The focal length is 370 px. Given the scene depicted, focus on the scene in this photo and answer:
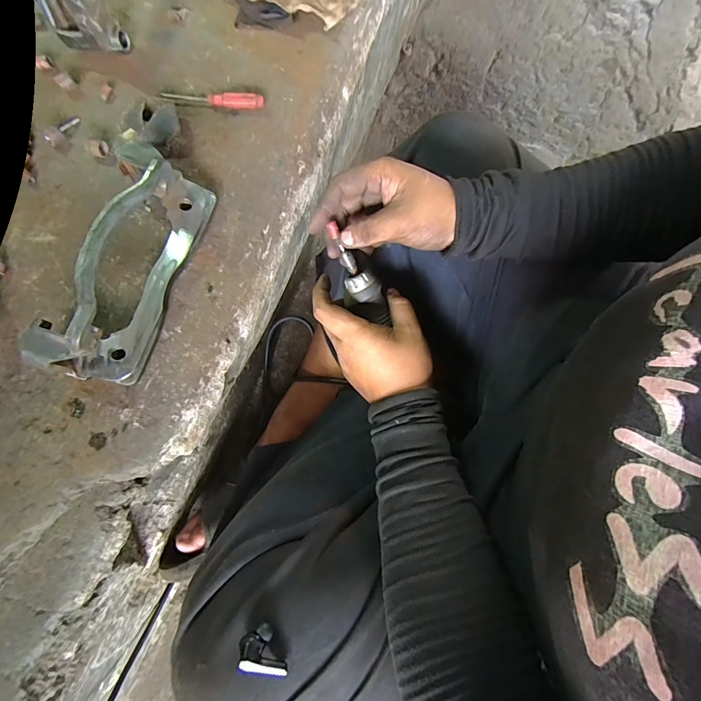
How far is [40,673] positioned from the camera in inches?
11.20

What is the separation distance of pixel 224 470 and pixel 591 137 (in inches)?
31.08

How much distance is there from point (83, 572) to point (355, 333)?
11.25 inches

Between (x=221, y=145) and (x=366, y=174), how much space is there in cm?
17.2

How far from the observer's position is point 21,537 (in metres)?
0.288

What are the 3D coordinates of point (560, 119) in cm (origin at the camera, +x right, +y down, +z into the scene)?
(36.2, -39.8, 64.1)

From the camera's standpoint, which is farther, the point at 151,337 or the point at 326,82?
the point at 326,82

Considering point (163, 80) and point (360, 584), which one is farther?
point (163, 80)

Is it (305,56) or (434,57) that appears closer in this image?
(305,56)

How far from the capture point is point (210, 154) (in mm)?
360

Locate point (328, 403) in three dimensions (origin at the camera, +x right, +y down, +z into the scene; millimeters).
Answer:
(-26, 63, 444)

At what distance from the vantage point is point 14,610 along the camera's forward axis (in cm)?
28.3

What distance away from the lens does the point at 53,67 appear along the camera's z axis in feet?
1.244

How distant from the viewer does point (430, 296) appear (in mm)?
375

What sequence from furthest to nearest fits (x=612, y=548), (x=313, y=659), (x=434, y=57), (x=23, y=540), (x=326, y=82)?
(x=434, y=57) > (x=326, y=82) > (x=23, y=540) > (x=313, y=659) > (x=612, y=548)

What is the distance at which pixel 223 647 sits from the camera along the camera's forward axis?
0.830 feet

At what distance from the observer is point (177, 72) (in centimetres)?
37.9

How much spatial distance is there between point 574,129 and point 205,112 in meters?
0.606

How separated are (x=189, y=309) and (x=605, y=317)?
0.313 metres

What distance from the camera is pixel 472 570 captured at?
0.234 m

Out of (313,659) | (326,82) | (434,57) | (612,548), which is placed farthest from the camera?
(434,57)

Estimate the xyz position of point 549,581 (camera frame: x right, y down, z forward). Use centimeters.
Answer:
(9.5, 10.9, 17.7)

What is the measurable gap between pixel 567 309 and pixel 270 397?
1.281 ft
